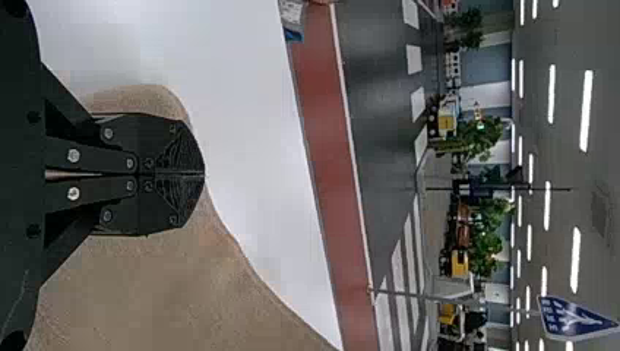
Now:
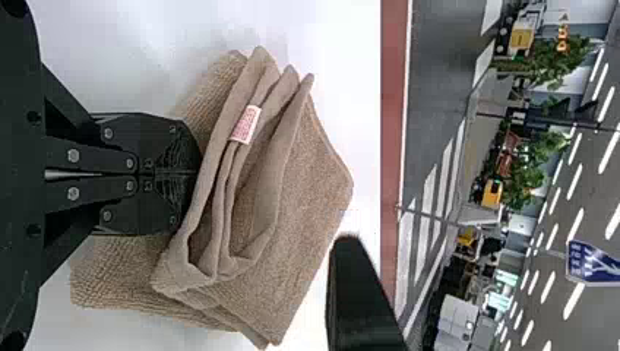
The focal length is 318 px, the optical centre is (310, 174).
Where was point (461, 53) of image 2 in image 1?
[399, 139]
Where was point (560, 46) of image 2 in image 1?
[479, 125]
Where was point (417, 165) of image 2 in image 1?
[380, 244]
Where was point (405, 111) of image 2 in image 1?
[359, 193]
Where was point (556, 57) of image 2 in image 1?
[479, 134]
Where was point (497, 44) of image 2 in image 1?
[429, 128]
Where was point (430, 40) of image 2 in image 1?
[369, 128]
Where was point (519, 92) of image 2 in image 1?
[459, 167]
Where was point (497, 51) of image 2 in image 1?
[431, 134]
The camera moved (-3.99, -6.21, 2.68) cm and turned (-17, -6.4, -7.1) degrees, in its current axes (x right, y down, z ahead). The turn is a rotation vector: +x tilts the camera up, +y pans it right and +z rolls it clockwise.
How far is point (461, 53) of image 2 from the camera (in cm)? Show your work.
In image 1: (399, 139)
Lens distortion: small
Without the rotation = (399, 139) rotated by (17, 6.4, 7.1) degrees = (458, 49)
Shift in y = 49 - 53 = -4 px, too small to triangulate
Depth by eye ~ 456.2 cm
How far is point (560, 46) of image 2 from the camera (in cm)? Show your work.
In image 1: (479, 125)
Lens distortion: small
Without the rotation = (479, 125) rotated by (17, 6.4, 7.1) degrees = (558, 41)
Shift in y = 41 - 46 = -5 px, too small to triangulate
Depth by eye ~ 707.6 cm
